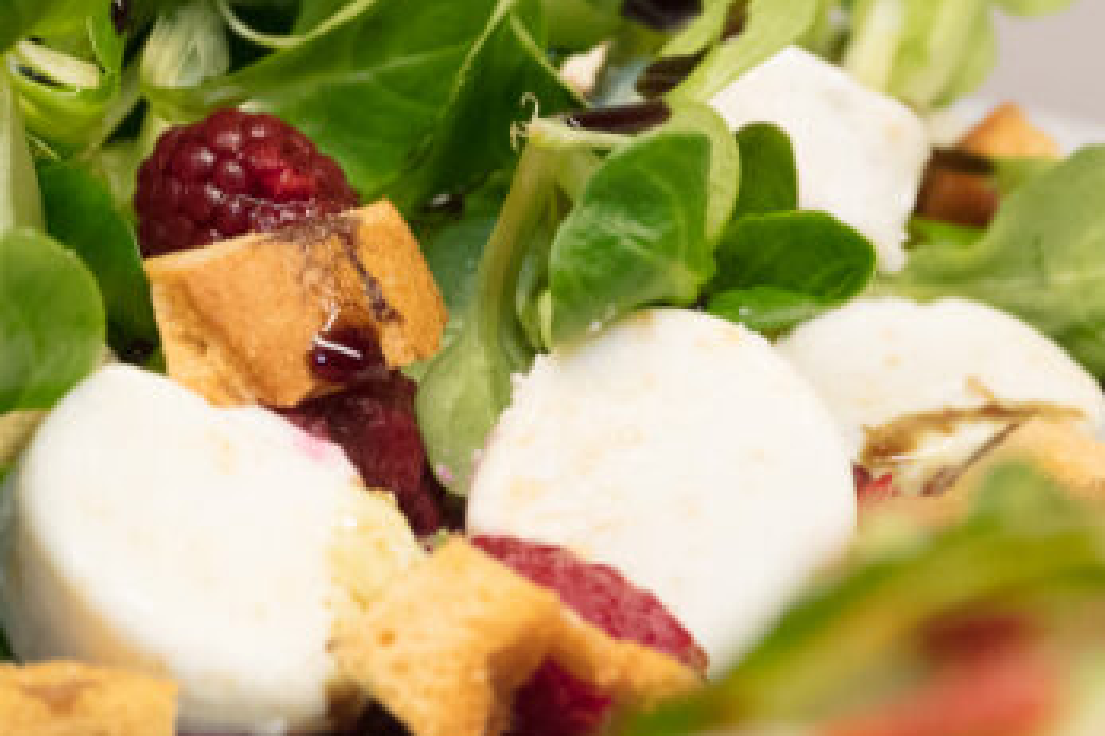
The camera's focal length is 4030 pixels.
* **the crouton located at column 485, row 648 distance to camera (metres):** 0.297
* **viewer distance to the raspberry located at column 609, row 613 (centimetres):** 31.5
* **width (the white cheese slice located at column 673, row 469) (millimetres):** 30
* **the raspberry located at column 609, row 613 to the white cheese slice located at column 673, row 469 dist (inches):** 1.0
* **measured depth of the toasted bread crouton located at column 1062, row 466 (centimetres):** 34.3
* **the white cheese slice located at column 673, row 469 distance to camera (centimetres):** 33.5
